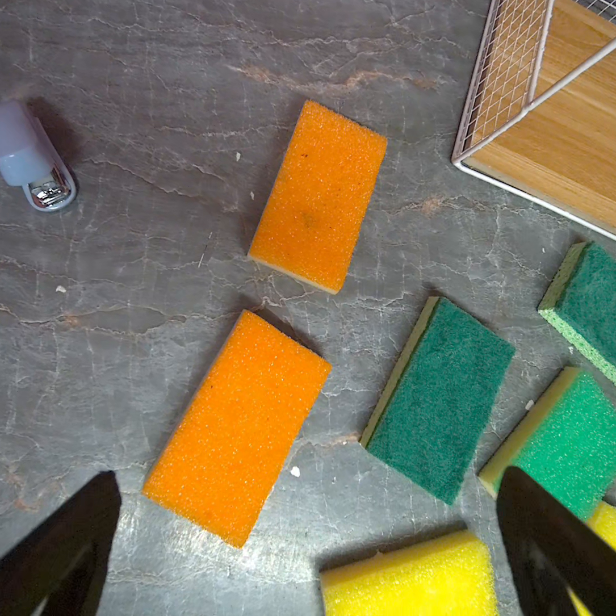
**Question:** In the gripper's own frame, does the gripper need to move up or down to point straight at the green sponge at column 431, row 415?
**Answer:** Down

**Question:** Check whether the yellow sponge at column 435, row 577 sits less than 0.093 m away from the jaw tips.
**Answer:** No

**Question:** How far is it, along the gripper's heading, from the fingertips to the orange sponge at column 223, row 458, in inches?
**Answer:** 3.9 in

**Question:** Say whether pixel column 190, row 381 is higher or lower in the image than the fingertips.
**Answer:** Higher

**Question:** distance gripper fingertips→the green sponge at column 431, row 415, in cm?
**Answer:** 19.6 cm

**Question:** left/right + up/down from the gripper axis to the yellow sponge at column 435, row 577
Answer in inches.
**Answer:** 3.3 in to the right, then 7.5 in down

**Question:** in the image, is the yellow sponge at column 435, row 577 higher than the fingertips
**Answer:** No

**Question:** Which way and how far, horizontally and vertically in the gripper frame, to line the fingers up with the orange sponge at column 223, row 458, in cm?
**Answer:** 4.9 cm to the left, then 11.0 cm down

